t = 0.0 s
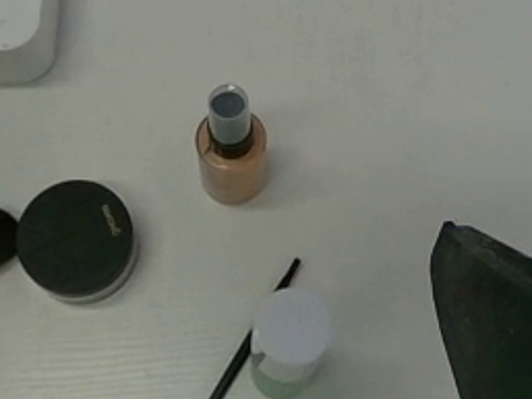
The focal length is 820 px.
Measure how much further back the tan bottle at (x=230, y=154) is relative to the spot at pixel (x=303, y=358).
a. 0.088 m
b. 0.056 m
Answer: a.
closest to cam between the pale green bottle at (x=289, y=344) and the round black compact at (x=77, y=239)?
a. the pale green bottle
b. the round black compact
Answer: a.
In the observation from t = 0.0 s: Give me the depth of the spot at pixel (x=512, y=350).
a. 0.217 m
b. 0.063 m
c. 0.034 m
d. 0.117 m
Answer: d.
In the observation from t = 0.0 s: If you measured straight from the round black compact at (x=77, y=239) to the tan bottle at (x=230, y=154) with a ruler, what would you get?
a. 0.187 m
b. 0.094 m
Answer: b.
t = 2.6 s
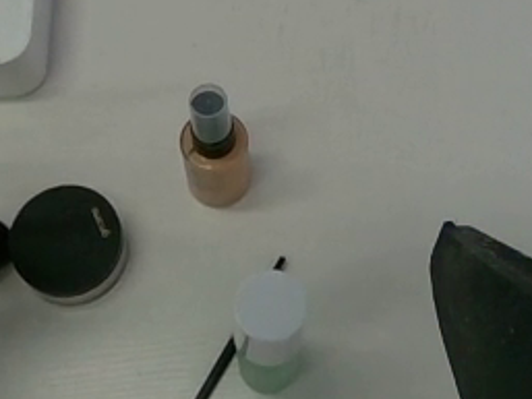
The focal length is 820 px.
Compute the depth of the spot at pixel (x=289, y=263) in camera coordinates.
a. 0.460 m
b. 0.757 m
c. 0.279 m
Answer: a.
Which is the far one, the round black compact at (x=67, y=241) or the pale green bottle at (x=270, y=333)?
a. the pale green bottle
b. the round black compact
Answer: b.
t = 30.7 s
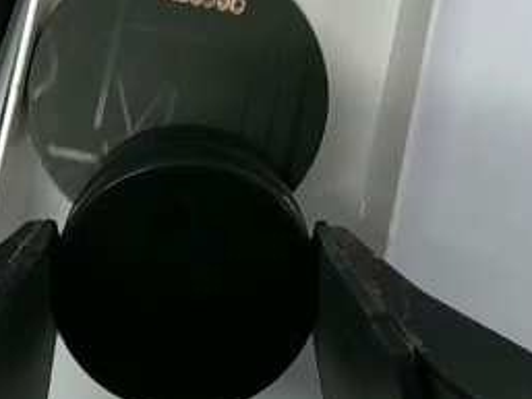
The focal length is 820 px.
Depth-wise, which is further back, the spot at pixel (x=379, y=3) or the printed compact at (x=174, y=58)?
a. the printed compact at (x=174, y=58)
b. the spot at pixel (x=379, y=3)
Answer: b.
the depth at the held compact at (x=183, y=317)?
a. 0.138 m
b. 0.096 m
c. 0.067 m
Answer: a.
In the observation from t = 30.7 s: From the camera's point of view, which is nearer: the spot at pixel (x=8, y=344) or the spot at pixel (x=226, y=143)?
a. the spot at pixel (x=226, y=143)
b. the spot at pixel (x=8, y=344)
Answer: b.
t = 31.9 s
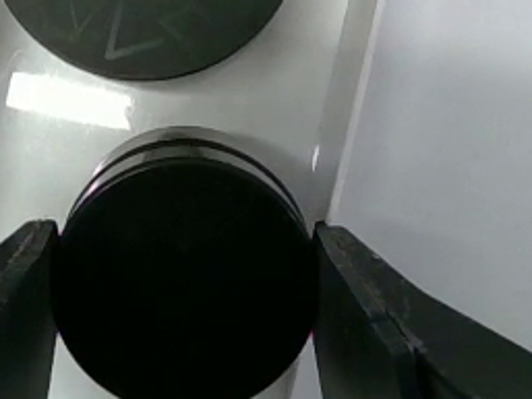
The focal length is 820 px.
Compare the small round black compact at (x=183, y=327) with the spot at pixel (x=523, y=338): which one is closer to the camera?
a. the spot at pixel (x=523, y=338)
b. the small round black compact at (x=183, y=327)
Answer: b.
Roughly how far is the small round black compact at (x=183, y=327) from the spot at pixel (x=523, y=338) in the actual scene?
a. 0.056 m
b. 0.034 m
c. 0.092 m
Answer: c.
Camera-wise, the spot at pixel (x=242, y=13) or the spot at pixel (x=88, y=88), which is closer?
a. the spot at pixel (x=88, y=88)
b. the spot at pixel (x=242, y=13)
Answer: b.
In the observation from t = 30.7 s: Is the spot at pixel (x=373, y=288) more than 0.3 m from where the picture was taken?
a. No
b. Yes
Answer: a.
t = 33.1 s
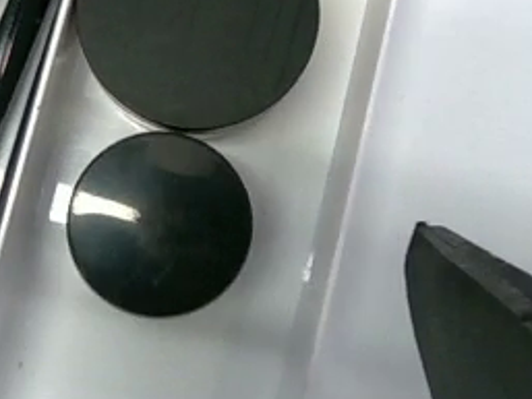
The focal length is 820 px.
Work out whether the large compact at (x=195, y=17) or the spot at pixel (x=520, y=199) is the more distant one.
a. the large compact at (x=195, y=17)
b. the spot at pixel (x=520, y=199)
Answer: b.
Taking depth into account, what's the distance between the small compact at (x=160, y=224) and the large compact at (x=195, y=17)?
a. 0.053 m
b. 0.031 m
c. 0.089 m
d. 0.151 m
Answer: a.
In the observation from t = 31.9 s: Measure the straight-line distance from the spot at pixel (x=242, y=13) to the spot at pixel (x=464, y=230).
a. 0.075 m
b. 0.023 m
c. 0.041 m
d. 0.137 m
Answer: a.
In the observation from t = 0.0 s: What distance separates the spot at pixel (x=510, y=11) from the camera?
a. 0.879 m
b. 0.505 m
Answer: b.
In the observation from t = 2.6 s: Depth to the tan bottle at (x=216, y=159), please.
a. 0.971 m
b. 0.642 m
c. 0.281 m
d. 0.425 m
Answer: d.
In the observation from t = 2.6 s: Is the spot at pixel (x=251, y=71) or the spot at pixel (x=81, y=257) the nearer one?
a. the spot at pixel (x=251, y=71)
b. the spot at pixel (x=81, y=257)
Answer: b.
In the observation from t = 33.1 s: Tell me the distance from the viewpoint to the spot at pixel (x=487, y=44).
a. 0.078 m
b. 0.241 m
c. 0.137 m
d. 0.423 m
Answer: b.
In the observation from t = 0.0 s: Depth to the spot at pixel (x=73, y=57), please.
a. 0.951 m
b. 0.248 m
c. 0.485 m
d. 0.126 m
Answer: c.
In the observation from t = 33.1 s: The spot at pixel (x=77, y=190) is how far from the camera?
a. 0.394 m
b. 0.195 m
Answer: b.
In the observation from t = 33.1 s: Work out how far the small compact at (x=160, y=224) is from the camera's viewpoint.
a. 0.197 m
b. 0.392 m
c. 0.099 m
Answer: a.
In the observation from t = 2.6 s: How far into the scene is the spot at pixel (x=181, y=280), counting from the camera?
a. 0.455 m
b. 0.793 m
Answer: a.
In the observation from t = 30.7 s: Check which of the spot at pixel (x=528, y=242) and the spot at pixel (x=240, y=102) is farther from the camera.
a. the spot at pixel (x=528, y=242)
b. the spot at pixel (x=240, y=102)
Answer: a.
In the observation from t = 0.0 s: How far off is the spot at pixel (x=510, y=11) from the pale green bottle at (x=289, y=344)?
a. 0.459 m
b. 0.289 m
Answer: b.
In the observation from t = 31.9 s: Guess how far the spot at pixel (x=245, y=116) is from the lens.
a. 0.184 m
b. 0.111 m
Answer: a.
